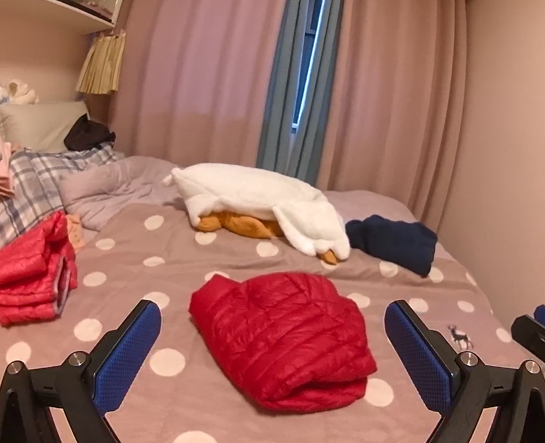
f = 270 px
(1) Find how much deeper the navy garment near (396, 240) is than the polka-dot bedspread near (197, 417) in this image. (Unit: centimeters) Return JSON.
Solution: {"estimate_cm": 49.1}
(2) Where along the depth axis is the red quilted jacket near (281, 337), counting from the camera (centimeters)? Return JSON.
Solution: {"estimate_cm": 39.5}
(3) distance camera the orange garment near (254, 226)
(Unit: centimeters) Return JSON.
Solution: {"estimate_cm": 82.1}
